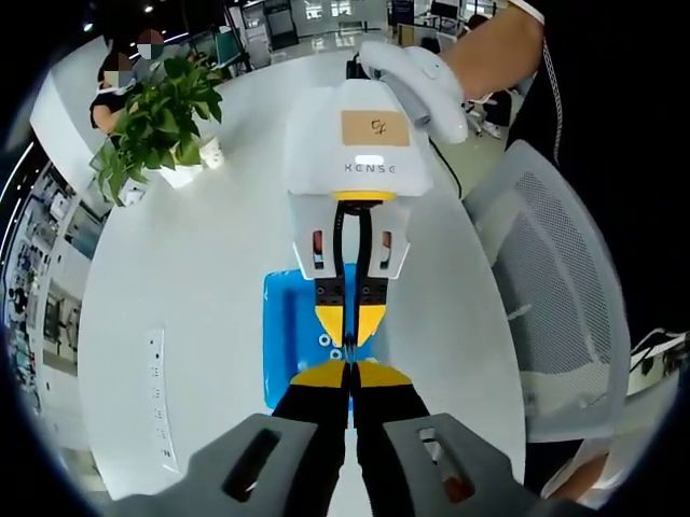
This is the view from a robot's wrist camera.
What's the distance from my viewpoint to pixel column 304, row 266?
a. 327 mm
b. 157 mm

b

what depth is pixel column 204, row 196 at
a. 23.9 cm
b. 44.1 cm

b

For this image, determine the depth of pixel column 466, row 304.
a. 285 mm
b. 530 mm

a

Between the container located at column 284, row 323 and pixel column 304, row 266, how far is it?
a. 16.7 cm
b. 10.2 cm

a

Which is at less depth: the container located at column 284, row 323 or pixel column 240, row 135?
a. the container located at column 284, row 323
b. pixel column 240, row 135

a

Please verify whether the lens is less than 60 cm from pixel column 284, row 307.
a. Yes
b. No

a

